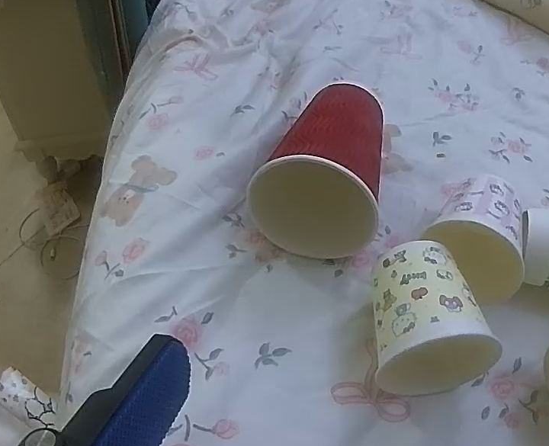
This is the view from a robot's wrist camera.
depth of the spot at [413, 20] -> It's about 0.521 m away.
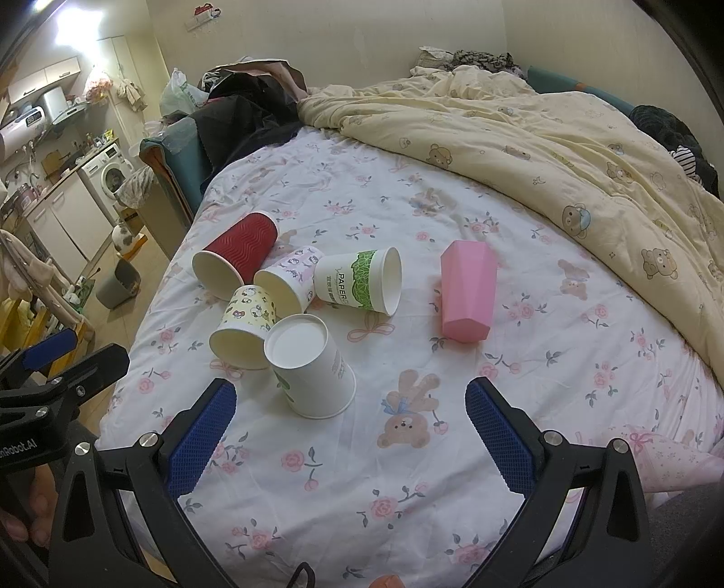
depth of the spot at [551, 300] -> It's about 0.266 m away.
